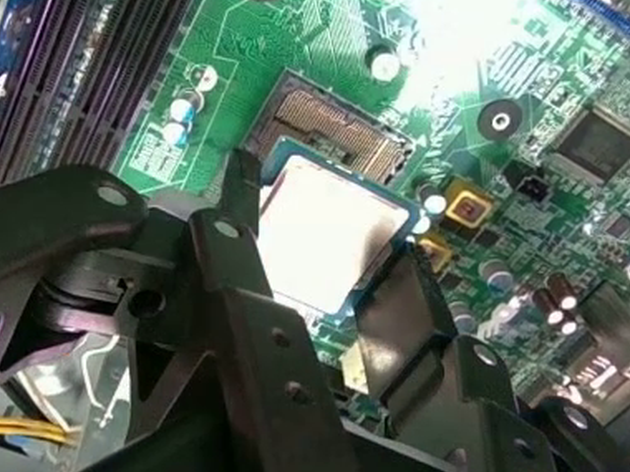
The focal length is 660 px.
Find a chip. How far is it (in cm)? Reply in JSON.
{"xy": [597, 144], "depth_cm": 18.2}
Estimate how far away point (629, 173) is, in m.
0.190
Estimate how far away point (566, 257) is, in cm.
20.7
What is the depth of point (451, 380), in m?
0.114
